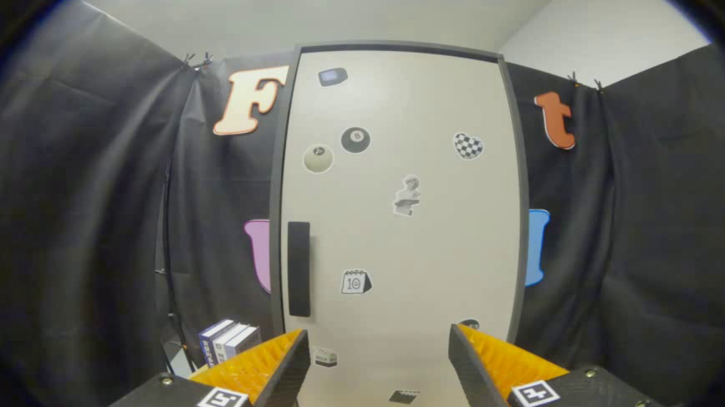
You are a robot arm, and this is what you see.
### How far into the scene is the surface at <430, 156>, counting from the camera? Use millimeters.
379 millimeters

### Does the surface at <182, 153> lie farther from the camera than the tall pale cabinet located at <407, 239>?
Yes

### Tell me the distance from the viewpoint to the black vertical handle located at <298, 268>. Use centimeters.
35.9 centimeters

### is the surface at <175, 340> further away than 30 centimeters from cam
Yes

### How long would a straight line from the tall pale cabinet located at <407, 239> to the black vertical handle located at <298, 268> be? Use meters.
0.157 meters

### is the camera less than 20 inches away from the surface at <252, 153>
No

